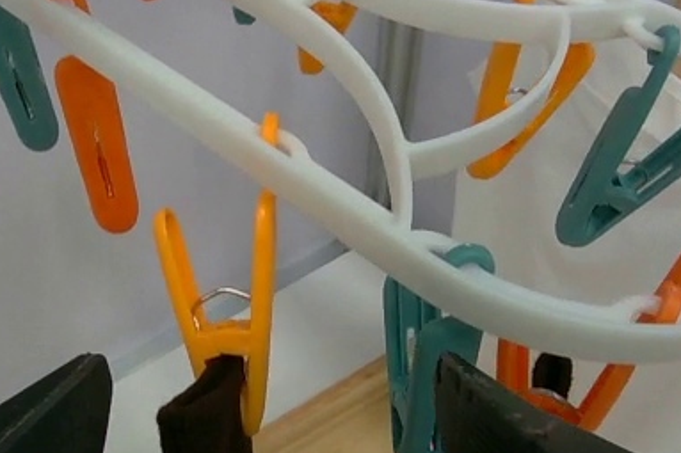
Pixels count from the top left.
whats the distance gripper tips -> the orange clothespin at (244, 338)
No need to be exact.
13 mm
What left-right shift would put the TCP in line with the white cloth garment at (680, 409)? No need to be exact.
right: 234 mm
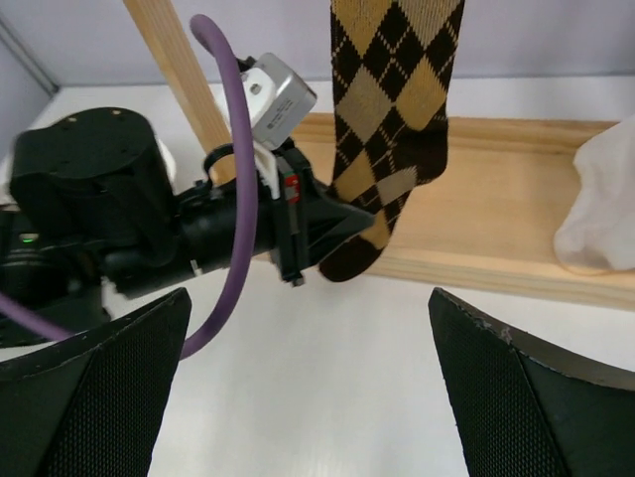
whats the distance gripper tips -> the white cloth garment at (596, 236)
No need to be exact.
388 mm
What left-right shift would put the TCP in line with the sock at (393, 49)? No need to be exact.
right: 45 mm
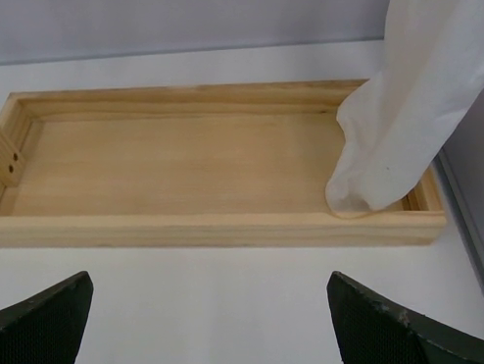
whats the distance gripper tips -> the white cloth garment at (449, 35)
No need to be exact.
227 mm
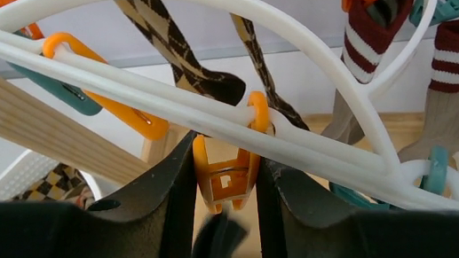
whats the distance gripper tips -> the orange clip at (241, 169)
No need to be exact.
28 mm
